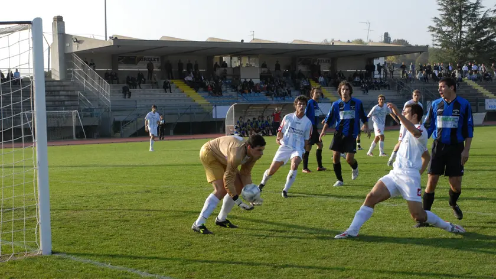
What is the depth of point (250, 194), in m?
6.910
